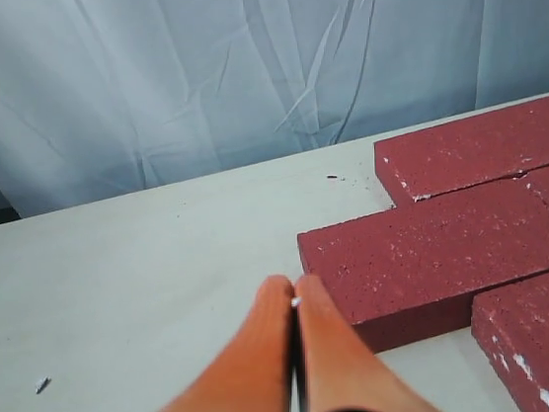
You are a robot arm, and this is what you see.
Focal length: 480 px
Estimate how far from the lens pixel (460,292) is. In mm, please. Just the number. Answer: 402
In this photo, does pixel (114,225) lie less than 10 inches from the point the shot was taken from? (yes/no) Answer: No
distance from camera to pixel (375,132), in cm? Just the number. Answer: 73.8
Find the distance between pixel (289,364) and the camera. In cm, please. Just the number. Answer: 9.0
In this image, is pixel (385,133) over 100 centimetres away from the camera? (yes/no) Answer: No
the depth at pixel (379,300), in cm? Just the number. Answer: 41.0
